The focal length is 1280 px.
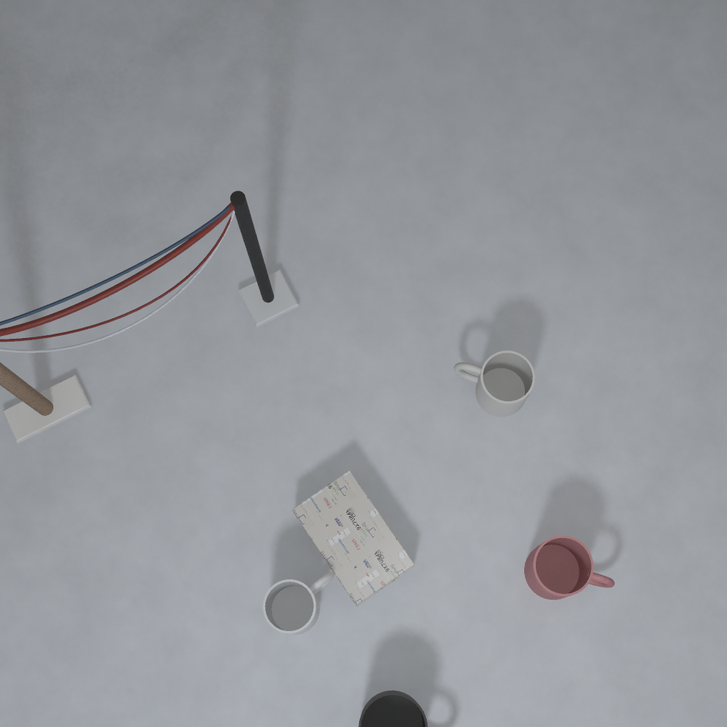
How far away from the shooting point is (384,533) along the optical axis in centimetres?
170.4

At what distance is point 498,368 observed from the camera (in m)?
1.807

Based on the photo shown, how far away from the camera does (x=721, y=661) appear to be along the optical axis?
171.8 cm

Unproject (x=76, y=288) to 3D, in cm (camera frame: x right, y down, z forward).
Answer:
(-41.2, -10.8, 184.5)

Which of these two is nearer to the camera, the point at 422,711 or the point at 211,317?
the point at 422,711

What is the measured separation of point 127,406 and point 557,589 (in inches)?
25.49

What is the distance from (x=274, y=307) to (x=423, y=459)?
0.989 feet

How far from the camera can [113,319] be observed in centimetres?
159.5

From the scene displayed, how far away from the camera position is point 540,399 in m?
1.800

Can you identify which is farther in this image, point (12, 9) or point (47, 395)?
point (12, 9)

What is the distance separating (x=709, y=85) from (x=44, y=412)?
107.4cm

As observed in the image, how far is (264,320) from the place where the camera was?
71.48 inches

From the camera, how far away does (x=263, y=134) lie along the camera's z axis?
189.4cm

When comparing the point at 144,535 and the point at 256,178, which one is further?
the point at 256,178

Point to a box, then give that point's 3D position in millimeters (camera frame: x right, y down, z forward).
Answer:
(353, 538), at (-13, 232, 1703)

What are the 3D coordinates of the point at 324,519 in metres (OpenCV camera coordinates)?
(-0.052, 0.208, 1.709)

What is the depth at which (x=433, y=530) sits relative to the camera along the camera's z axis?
1.761 m

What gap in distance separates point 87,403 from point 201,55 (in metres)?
0.553
